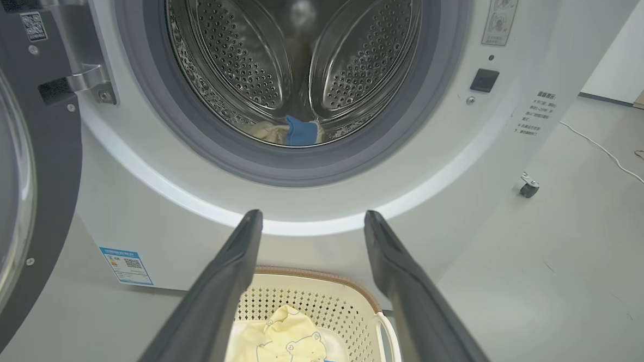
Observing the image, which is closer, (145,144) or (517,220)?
(145,144)

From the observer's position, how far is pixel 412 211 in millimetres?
359

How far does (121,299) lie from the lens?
485 millimetres

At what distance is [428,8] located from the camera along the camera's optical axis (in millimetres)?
235

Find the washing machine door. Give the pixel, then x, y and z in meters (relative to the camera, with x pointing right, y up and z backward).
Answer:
[56, 195], at (-0.248, -0.014, -0.234)

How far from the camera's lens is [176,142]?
31.4 centimetres

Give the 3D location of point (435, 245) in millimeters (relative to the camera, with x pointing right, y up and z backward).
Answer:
(168, -97, -404)

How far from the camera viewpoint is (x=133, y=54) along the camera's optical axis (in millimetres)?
247

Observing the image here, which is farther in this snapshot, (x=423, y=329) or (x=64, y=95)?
(x=64, y=95)

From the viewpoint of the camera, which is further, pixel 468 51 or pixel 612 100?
pixel 612 100

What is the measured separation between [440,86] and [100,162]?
395mm

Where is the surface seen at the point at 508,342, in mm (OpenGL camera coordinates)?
(380, -331, -547)

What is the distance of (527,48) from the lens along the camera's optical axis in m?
0.246

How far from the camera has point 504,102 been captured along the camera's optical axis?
10.83 inches

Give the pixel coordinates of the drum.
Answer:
[237, 49]

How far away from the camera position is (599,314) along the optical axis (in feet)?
2.077

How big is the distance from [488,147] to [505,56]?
9.4cm

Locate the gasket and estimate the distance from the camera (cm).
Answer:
(302,166), 34.6 cm

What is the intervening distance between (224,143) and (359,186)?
181 millimetres

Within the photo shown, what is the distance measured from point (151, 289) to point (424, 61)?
0.597 meters
